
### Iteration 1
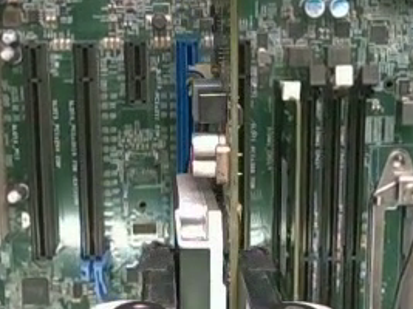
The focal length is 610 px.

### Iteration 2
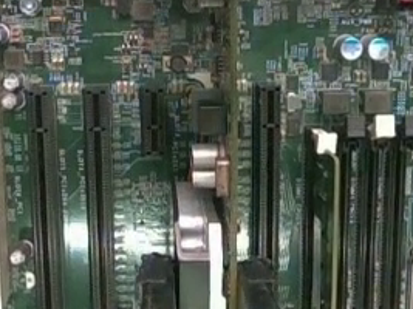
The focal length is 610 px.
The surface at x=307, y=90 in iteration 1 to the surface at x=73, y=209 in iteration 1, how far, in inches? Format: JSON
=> {"result_in": 4.3}
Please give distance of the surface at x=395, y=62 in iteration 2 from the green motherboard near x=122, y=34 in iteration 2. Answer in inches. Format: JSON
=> {"result_in": 4.0}
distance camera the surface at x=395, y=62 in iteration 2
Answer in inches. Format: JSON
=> {"result_in": 8.9}
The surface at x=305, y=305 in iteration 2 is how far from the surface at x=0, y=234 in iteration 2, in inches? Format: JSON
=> {"result_in": 4.7}
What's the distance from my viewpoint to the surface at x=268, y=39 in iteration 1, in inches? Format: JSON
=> {"result_in": 9.7}
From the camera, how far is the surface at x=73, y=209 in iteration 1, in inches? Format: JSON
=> {"result_in": 10.2}
